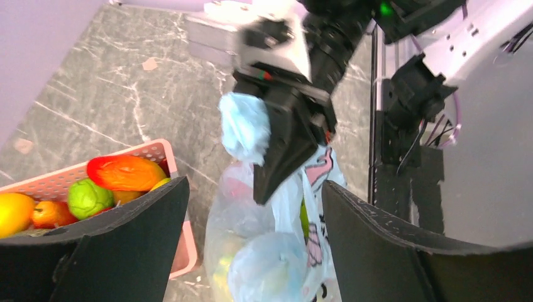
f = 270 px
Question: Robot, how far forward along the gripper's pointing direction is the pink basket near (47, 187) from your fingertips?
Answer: 14.3 cm

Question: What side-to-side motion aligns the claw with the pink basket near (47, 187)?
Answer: Left 34.3 cm

